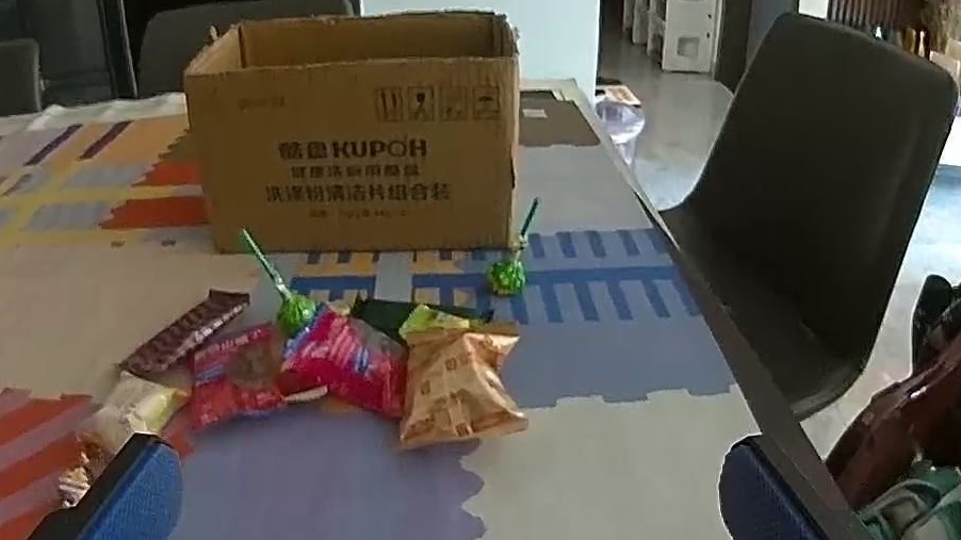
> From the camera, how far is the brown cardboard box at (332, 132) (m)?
approximately 0.441 metres
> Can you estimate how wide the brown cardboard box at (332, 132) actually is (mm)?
approximately 232 millimetres
